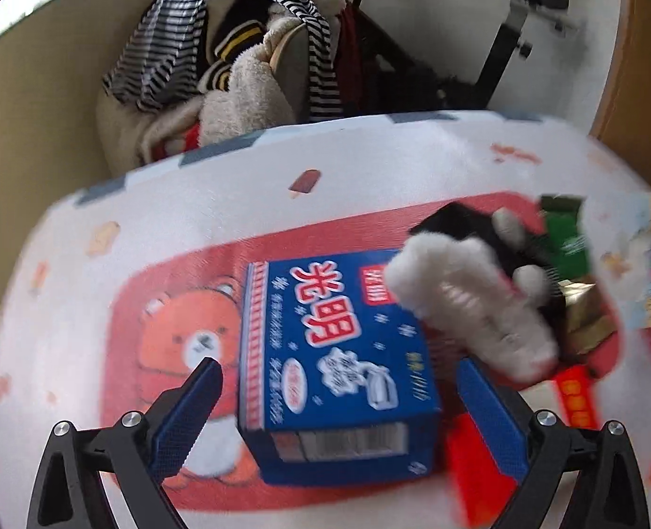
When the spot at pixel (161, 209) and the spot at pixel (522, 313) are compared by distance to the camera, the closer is the spot at pixel (522, 313).
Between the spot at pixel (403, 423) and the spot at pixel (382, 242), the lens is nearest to the spot at pixel (403, 423).
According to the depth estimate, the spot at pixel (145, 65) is 458 millimetres from the camera.
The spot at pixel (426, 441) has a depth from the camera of 93 millimetres.
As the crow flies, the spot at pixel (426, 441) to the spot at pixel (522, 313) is 74 millimetres.
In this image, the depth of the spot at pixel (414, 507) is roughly 97 millimetres.
